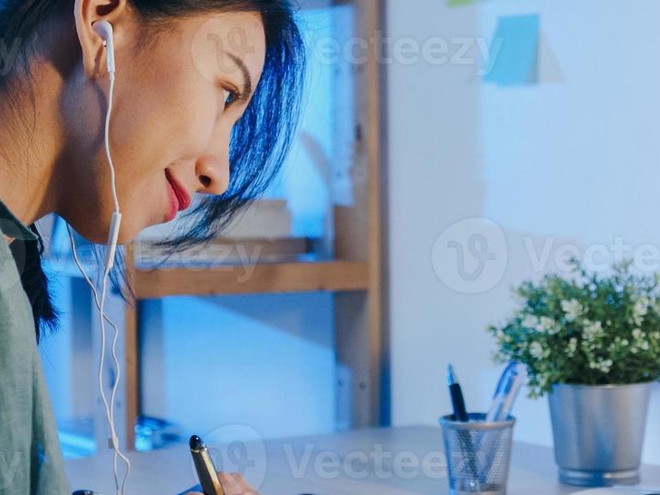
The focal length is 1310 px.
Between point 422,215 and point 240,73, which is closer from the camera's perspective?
point 240,73

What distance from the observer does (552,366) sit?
4.28ft

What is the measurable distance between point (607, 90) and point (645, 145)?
3.4 inches

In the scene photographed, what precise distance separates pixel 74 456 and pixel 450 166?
0.64 metres

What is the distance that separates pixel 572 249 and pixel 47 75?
82cm

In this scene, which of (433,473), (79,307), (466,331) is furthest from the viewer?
(79,307)

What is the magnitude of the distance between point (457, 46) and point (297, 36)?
63 cm

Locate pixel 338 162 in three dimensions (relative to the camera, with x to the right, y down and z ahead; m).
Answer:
(0.01, -0.12, 1.87)

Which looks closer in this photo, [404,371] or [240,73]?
[240,73]

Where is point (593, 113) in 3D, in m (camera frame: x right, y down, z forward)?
(0.31, -0.16, 1.54)

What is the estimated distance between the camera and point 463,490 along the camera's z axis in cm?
123

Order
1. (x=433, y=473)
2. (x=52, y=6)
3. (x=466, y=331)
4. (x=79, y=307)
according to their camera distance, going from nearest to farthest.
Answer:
1. (x=52, y=6)
2. (x=433, y=473)
3. (x=466, y=331)
4. (x=79, y=307)

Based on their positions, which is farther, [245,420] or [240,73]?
[245,420]

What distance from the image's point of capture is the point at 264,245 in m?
1.79

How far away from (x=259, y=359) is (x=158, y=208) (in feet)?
3.26

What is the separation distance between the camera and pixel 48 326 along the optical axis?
1.25 metres

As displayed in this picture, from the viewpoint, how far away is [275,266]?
1747 mm

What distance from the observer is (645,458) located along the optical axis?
1463mm

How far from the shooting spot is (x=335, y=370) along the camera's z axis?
1907 mm

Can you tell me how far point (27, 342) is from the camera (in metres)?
0.82

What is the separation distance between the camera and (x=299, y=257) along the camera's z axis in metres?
1.85

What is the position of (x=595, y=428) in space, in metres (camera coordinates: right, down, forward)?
(0.26, 0.18, 1.28)

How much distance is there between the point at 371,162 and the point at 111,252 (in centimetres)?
89
